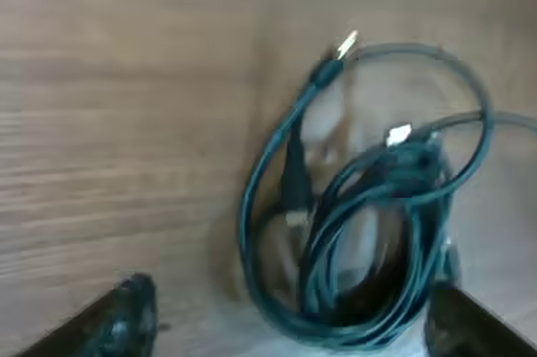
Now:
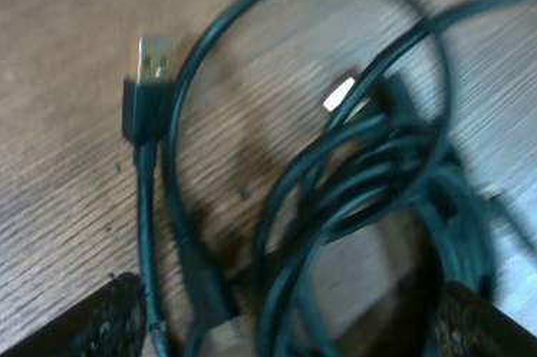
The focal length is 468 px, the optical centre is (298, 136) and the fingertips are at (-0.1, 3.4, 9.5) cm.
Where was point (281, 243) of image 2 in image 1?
[346, 191]
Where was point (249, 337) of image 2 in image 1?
[309, 229]
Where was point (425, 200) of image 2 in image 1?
[419, 221]
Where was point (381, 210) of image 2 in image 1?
[402, 197]
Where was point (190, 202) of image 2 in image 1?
[301, 137]
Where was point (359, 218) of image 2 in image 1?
[392, 196]
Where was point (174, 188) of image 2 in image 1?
[300, 122]
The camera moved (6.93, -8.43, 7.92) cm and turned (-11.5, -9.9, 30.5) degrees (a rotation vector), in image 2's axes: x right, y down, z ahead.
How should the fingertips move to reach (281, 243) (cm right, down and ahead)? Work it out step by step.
Same point in image 1: (346, 191)
Lens distortion: small
With the camera's turn undone = (346, 191) rotated by (11.5, 9.9, -30.5) degrees = (424, 46)
Shift in y = 46 − 243 = -197 px
Pixels from centre = 46 − 136 = -90 px
Depth = (focal length × move down − pixels from centre × move ahead) ÷ shift = (468 × (-8.43) − (-90) × 7.92) ÷ (-197) = (-3945.24 − (-712.8)) ÷ (-197) = -3232.44 ÷ (-197) = 16.4 cm
Right of the camera = (x − centre x) × depth ÷ focal length = (281 − 298) × 16.4 ÷ 468 = -0.6 cm
Down from the camera = (y − centre y) × depth ÷ focal length = (243 − 136) × 16.4 ÷ 468 = 3.7 cm
From the fingertips = (right, down, depth) − fingertips = (-0.6, 3.7, 16.4) − (-0.1, 3.4, 9.5) = (-0.5, 0.3, 6.9) cm
Would closing now pinch that exact spot? no
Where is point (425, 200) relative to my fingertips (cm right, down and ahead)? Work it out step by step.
Same point in image 1: (419, 221)
Lens distortion: small
With the camera's turn undone = (419, 221) rotated by (11.5, 9.9, -30.5) degrees = (510, 33)
Shift in y = 33 − 200 = -167 px
Pixels from centre = 33 − 136 = -103 px
Depth = (focal length × move down − pixels from centre × move ahead) ÷ shift = (468 × (-8.43) − (-103) × 7.92) ÷ (-167) = (-3945.24 − (-815.76)) ÷ (-167) = -3129.48 ÷ (-167) = 18.7 cm
Right of the camera = (x − centre x) × depth ÷ focal length = (425 − 298) × 18.7 ÷ 468 = 5.1 cm
Down from the camera = (y − centre y) × depth ÷ focal length = (200 − 136) × 18.7 ÷ 468 = 2.6 cm
From the fingertips = (right, down, depth) − fingertips = (5.1, 2.6, 18.7) − (-0.1, 3.4, 9.5) = (5.2, -0.8, 9.2) cm
Would closing now pinch that exact spot? no
